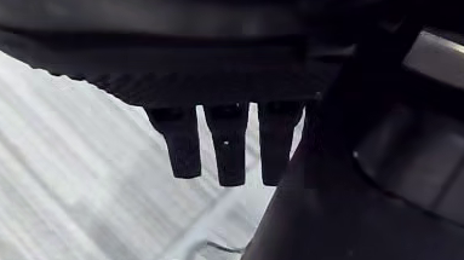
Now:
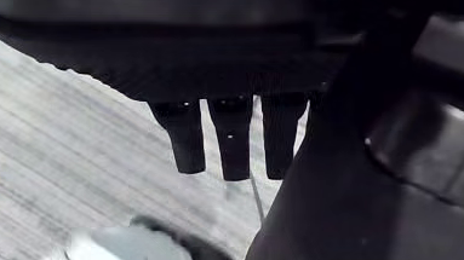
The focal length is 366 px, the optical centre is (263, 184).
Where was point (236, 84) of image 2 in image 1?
on the gripper
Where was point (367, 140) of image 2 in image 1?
on the gripper
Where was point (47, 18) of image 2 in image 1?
on the gripper
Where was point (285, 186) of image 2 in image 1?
on the gripper
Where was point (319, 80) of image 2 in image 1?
on the gripper
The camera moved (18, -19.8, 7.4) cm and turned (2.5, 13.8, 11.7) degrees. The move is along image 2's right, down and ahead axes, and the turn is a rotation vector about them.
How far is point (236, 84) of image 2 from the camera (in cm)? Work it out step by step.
Same point in image 1: it moves with the camera, so can't triangulate
Depth ≈ 7.9 cm
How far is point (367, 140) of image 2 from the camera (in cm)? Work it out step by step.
Same point in image 1: it moves with the camera, so can't triangulate
Depth ≈ 5.5 cm
